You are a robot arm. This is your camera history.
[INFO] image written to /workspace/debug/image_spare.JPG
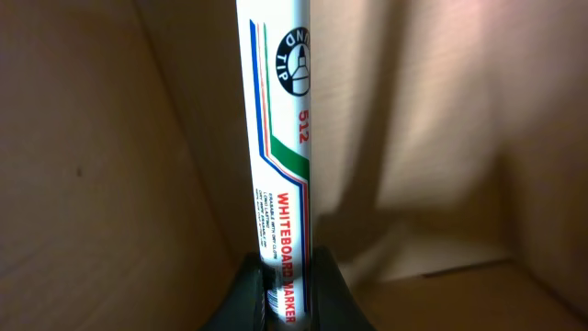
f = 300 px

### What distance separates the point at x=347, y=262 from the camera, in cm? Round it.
15 cm

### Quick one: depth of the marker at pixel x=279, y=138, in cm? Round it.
6 cm

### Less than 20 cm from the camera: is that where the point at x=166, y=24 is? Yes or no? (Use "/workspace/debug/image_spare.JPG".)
Yes

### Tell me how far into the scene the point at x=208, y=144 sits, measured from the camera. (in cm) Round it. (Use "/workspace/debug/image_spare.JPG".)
13 cm

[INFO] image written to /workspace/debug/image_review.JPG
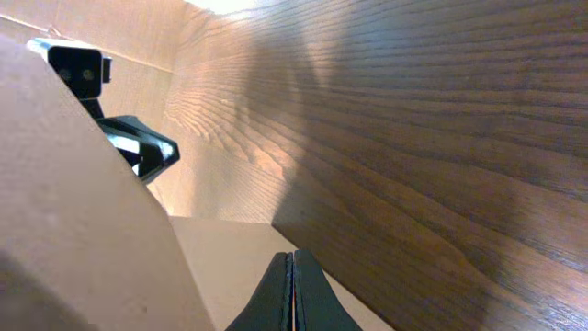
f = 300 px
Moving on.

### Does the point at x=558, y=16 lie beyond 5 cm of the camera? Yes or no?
Yes

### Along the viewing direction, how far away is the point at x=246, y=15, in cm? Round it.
44 cm

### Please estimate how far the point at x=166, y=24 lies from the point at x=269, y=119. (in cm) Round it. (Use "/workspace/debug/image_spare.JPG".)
9 cm

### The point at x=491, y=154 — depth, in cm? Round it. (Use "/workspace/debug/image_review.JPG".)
14 cm

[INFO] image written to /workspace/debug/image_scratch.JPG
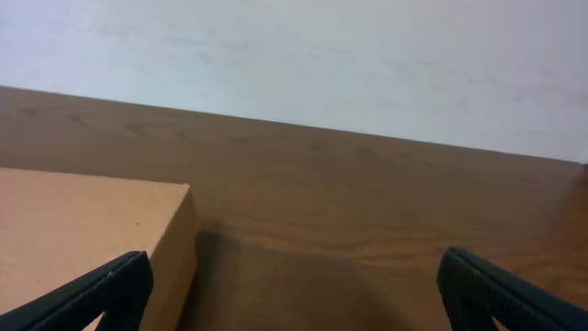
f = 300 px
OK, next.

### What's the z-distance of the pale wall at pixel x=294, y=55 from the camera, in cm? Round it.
55 cm

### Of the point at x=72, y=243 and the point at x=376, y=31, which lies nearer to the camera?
The point at x=72, y=243

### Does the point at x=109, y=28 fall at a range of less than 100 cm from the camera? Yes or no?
Yes

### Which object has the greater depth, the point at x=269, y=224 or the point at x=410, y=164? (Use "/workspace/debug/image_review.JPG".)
The point at x=269, y=224

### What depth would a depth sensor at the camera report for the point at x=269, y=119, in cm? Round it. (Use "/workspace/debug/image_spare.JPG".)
6 cm

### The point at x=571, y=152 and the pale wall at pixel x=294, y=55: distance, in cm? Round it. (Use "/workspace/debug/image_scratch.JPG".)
58 cm

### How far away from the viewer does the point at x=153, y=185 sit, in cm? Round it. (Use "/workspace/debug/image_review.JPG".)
86 cm

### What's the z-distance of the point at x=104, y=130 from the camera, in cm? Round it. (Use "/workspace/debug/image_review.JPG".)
23 cm

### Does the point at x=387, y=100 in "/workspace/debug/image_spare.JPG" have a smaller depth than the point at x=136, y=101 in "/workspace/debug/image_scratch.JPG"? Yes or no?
Yes

